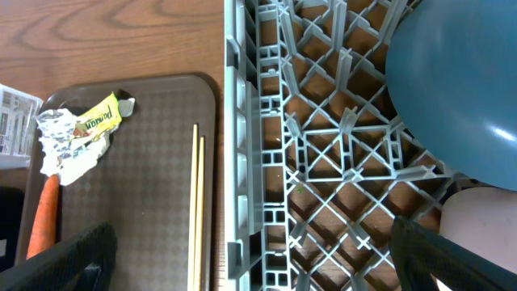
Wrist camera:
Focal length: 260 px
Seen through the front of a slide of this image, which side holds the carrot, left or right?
left
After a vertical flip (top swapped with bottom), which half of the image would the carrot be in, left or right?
left
